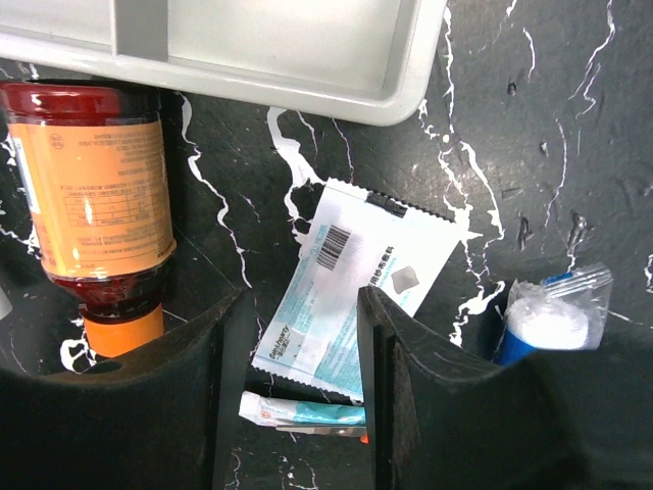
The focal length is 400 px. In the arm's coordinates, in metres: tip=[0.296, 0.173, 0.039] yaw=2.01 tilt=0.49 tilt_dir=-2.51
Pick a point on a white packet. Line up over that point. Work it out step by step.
White packet: at (361, 244)
Where the gripper would land: (312, 265)
Error right in the image ≈ 0.020 m
Error up in the image ≈ 0.010 m
Image right, in the arm's axes = (cos(yaw), sin(yaw)) = (cos(2.01), sin(2.01)) = (-0.425, 0.905)
Image up, in the arm's axes = (-sin(yaw), cos(yaw)) = (-0.905, -0.425)
Move = error right × image right + error up × image up = 0.020 × (-0.425, 0.905) + 0.010 × (-0.905, -0.425) = (-0.018, 0.014) m
Target = tip + move = (0.296, 0.173) + (-0.018, 0.014) = (0.278, 0.187) m
Distance to move = √((-0.018)² + 0.014²) = 0.023 m
Already lined up (within 0.02 m)? 0.023 ≥ 0.02, so no
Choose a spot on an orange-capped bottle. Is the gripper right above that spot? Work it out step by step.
Orange-capped bottle: at (87, 138)
Where the gripper would land: (312, 265)
Error right in the image ≈ -0.061 m
Error up in the image ≈ 0.058 m
Image right, in the arm's axes = (cos(yaw), sin(yaw)) = (cos(2.01), sin(2.01)) = (-0.425, 0.905)
Image up, in the arm's axes = (-sin(yaw), cos(yaw)) = (-0.905, -0.425)
Move = error right × image right + error up × image up = -0.061 × (-0.425, 0.905) + 0.058 × (-0.905, -0.425) = (-0.027, -0.080) m
Target = tip + move = (0.296, 0.173) + (-0.027, -0.080) = (0.269, 0.093) m
Distance to move = √((-0.027)² + (-0.080)²) = 0.084 m
Lined up (within 0.02 m)? 0.084 ≥ 0.02, so no
